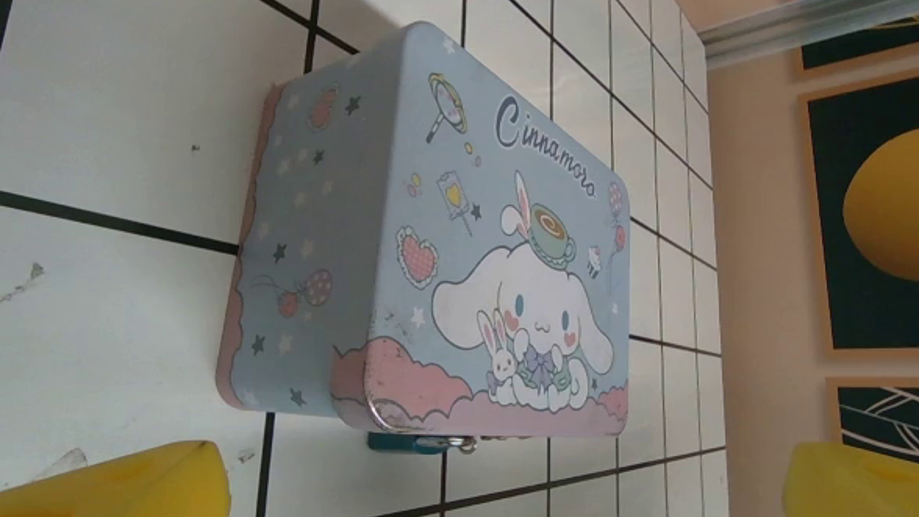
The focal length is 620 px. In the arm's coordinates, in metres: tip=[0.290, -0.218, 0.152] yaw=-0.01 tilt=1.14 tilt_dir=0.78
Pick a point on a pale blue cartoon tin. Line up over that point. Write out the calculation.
Pale blue cartoon tin: at (432, 272)
Where the gripper would land: (73, 435)
Gap right in the image ≈ 0.061 m
Gap up in the image ≈ 0.048 m
Image right, in the arm's axes = (cos(yaw), sin(yaw)) = (cos(-0.01), sin(-0.01)) = (1.000, -0.010)
Image up, in the arm's axes = (-sin(yaw), cos(yaw)) = (0.010, 1.000)
Move = gap right · image right + gap up · image up = 0.061 · (1.000, -0.010) + 0.048 · (0.010, 1.000) = (0.061, 0.047) m
New position = tip + move = (0.290, -0.218) + (0.061, 0.047) = (0.351, -0.171) m
Length of the move = √(0.061² + 0.047²) = 0.077 m
Already lined up (within 0.02 m)? 0.077 ≥ 0.02, so no
